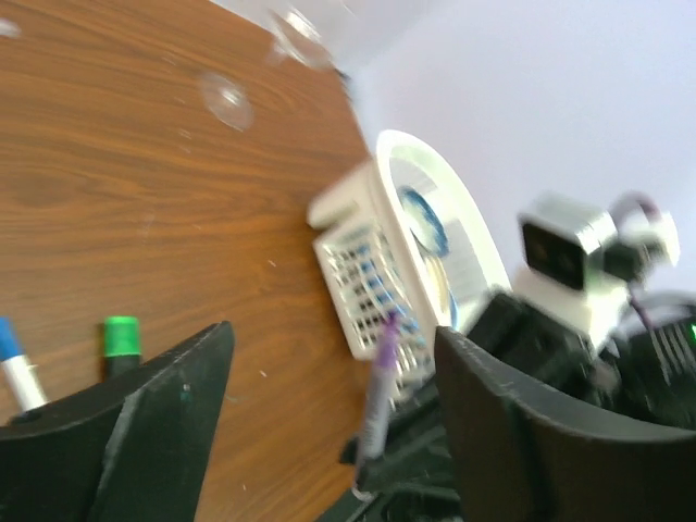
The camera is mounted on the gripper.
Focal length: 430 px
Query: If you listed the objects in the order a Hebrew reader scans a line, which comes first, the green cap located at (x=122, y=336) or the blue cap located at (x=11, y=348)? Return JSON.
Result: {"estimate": "the green cap"}
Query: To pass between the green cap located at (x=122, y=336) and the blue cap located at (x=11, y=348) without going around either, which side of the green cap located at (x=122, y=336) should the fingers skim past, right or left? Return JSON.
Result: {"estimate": "left"}
